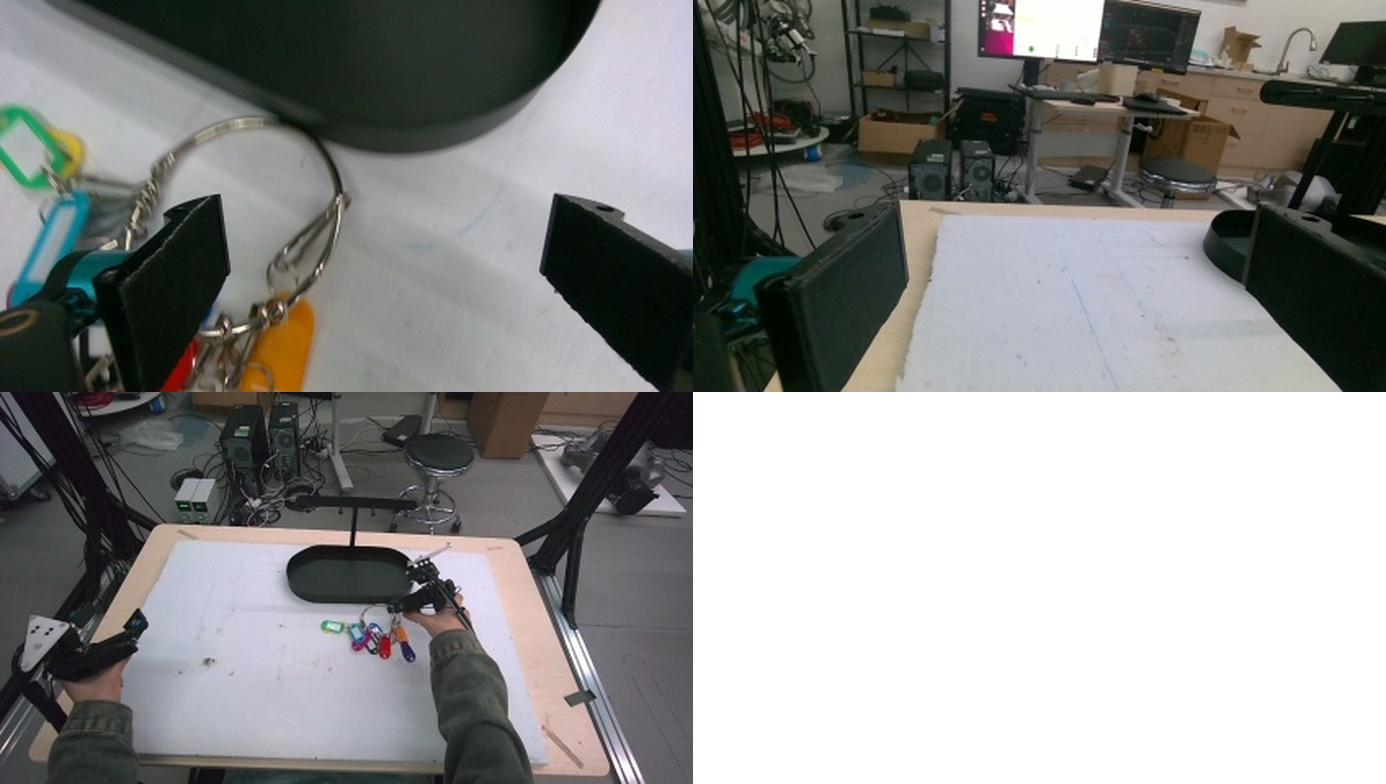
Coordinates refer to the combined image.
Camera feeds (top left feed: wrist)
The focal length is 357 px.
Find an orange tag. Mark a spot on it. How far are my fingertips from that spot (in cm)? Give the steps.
Where the fingertips would meet: at (374, 216), depth: about 11.2 cm
Orange tag: at (281, 346), depth: about 12.9 cm
Ahead = object depth - fingertip depth = 12.9 - 11.2 = 1.7 cm
Right of the fingertips: about -3.2 cm
Down from the fingertips: about 4.9 cm
Total distance = sqrt(ahead^2 + right^2 + down^2) = sqrt(1.7^2 + (-3.2)^2 + 4.9^2) = 6.1 cm
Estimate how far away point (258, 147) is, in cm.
15.4
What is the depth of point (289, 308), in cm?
13.2
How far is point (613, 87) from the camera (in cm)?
15.1
